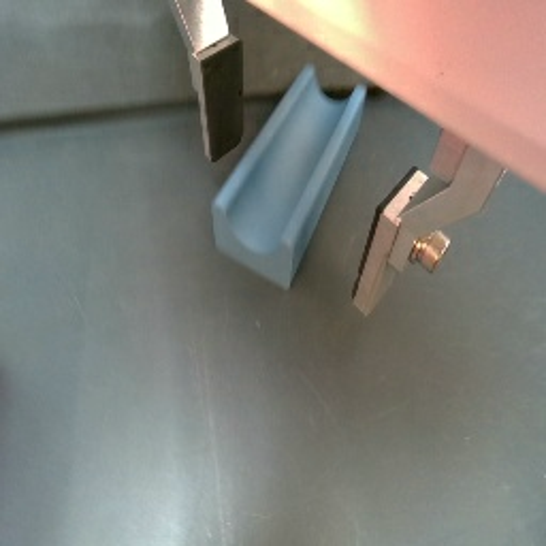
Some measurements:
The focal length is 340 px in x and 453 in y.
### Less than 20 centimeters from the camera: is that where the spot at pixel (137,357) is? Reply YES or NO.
YES

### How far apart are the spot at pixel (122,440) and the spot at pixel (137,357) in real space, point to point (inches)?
Roughly 1.0 inches.

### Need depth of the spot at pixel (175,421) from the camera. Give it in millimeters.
The spot at pixel (175,421) sits about 122 millimeters away.

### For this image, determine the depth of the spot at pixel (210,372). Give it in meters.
Looks like 0.131 meters.

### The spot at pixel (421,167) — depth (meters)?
Estimated at 0.193 meters.

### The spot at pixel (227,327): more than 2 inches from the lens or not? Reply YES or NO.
YES

